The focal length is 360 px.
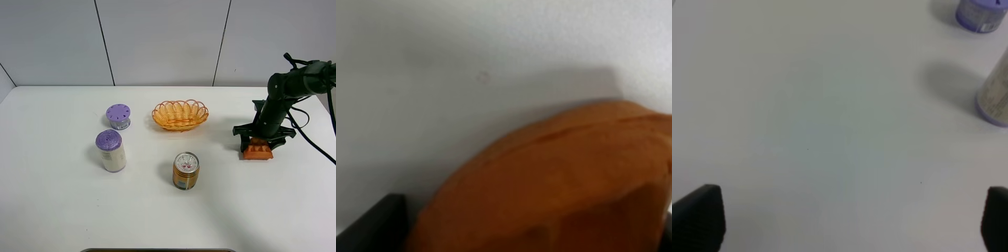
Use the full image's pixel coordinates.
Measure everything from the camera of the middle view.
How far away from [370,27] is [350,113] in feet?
0.084

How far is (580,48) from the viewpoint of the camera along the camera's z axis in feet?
0.316

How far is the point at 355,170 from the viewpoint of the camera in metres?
0.112

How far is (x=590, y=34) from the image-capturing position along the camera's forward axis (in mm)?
95

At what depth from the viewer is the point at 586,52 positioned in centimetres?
9.7

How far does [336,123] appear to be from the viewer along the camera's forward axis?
0.106 meters

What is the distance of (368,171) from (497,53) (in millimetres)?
54

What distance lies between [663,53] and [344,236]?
0.091 metres

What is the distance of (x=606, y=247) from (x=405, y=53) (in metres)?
0.069

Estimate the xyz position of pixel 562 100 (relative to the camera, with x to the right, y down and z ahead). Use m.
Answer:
(0.016, -0.007, 0.102)

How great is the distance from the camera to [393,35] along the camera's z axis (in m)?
0.095

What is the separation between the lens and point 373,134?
10.7 cm

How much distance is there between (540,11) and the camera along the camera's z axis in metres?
0.093

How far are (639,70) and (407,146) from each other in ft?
0.227

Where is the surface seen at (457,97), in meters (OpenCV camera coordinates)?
(-0.013, -0.008, 0.102)

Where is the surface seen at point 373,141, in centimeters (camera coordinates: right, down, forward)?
(-3.8, 0.5, 10.8)

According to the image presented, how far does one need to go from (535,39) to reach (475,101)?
0.078 ft

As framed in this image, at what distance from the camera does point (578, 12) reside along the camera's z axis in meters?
0.093
